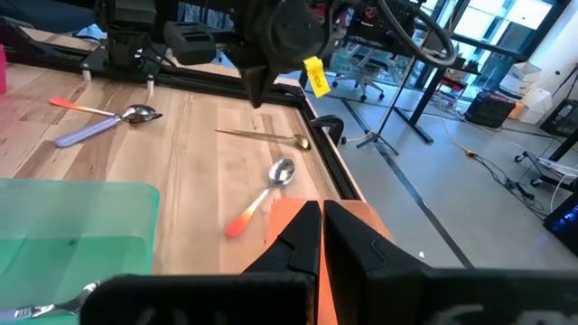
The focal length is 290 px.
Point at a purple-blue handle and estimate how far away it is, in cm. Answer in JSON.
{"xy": [75, 136], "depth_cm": 39.8}
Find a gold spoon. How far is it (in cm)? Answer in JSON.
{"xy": [300, 140], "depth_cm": 55.5}
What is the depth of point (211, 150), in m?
0.468
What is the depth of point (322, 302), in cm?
30.2
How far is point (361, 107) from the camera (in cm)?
330.2
